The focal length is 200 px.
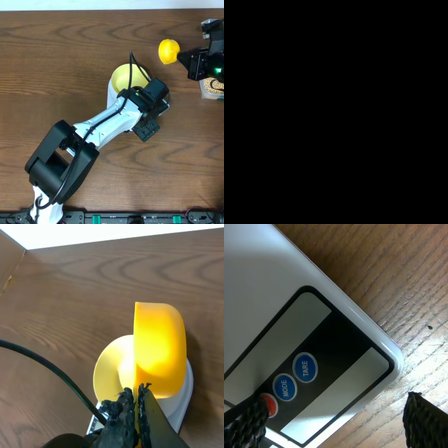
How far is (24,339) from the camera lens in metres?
0.654

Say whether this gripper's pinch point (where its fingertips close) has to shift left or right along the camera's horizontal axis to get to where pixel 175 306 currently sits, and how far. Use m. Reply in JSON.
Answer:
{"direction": "right", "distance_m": 0.116}

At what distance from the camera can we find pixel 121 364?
0.353 meters

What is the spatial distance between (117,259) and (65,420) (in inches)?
16.20

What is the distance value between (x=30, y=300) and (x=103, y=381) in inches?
20.20

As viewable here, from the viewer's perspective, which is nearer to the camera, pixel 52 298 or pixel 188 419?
pixel 188 419

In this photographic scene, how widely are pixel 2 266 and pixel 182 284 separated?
0.787 meters

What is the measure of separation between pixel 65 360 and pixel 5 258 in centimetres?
62.3

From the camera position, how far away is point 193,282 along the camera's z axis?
37.8cm

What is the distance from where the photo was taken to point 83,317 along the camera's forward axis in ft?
1.738

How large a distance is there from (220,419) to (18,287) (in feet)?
2.655

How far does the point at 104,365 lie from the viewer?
0.341 metres

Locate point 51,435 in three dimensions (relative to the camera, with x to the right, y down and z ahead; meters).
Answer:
(-0.130, 0.216, 0.448)

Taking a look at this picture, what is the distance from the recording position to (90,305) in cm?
53.1

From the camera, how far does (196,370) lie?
0.318m

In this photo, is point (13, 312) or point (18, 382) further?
point (13, 312)

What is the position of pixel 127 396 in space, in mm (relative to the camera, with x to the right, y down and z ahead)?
(7, 27, 91)

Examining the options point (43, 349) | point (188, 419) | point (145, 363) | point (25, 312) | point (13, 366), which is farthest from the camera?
point (25, 312)

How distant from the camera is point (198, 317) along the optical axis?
0.348 metres

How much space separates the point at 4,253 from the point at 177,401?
90.5 centimetres

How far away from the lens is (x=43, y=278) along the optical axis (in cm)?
73.4

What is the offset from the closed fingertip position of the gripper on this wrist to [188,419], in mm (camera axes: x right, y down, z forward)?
(109, 94, 205)

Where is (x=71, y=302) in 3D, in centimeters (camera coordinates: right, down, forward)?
(-11.1, -9.4, 58.3)

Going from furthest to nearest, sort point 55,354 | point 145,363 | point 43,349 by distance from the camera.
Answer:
1. point 43,349
2. point 55,354
3. point 145,363

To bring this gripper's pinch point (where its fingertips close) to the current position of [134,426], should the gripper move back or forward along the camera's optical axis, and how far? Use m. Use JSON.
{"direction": "back", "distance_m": 0.027}

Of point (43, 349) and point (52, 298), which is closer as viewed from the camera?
point (43, 349)

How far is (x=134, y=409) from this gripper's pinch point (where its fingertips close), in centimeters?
1.6
